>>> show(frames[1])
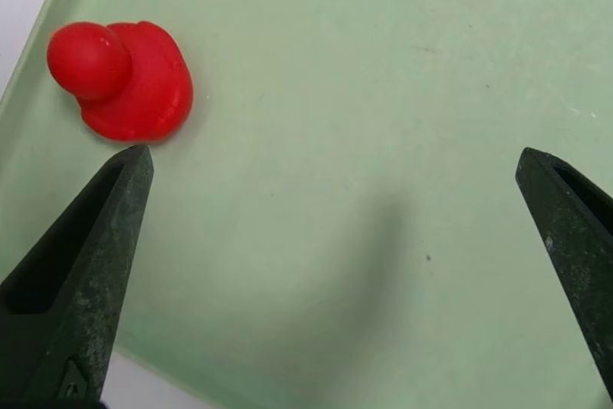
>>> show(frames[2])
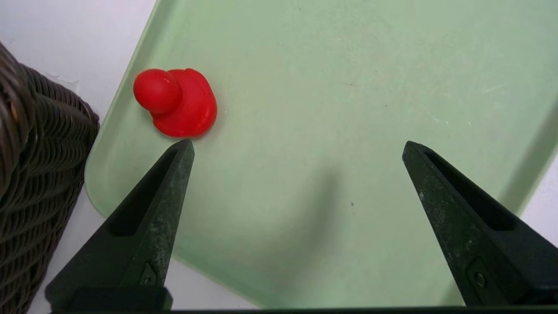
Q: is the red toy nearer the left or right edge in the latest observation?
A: Left
